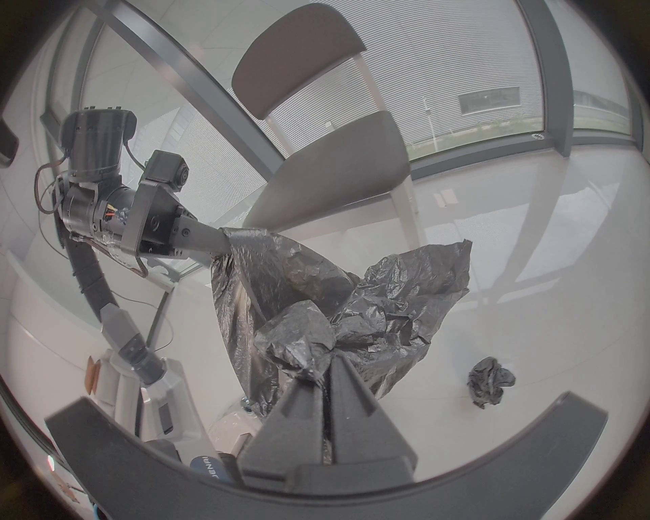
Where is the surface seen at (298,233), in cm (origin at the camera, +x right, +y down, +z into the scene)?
(-5.1, -5.6, 36.1)

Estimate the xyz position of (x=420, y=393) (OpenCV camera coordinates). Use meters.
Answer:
(0.259, 0.352, 0.354)

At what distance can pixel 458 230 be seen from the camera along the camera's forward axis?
1.690 feet

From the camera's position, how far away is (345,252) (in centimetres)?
75.8

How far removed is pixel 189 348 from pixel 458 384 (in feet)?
5.476

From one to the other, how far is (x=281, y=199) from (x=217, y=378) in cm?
102.9

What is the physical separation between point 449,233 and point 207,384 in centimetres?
143.7

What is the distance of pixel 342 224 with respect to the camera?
30.8 centimetres

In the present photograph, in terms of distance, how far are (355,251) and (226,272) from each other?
636mm

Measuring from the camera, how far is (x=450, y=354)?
0.365 meters

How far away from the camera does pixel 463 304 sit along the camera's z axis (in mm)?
406

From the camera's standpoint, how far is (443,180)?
25.46 inches

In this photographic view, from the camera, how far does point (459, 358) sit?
0.347 m

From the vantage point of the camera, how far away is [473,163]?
58.5 cm

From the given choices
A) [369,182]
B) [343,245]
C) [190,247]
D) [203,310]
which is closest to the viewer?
[190,247]

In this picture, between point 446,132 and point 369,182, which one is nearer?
point 369,182

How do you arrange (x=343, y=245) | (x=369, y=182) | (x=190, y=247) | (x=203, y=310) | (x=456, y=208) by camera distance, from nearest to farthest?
(x=190, y=247) < (x=369, y=182) < (x=456, y=208) < (x=343, y=245) < (x=203, y=310)

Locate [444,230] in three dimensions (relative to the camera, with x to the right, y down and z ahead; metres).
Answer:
(0.437, -0.107, 0.548)

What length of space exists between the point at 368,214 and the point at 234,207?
1127 millimetres

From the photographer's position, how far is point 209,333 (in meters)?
1.038

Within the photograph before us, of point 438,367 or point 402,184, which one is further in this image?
point 438,367

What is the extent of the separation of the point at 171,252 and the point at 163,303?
346.0 centimetres

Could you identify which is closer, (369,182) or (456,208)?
(369,182)
